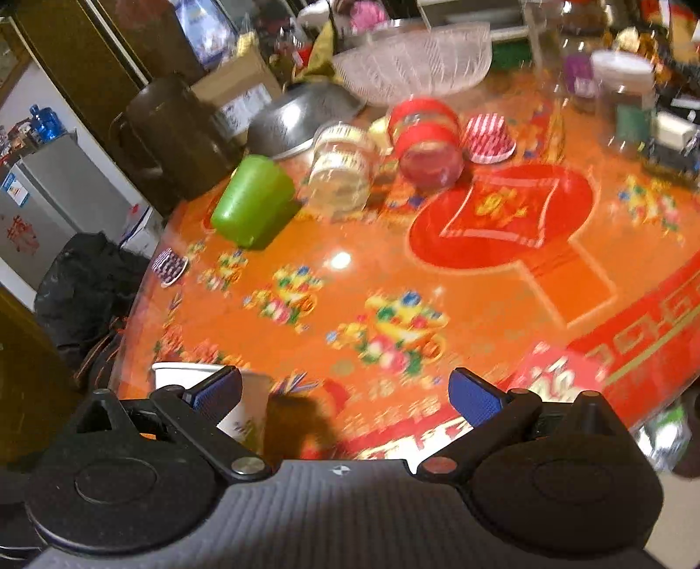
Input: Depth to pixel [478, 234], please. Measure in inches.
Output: 8.8 in
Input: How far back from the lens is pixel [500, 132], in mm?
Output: 245 mm
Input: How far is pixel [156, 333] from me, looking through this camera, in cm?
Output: 34.1 cm
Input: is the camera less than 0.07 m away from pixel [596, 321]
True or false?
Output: false
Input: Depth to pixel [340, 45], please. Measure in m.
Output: 0.560 m
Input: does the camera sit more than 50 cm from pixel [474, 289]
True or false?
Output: false
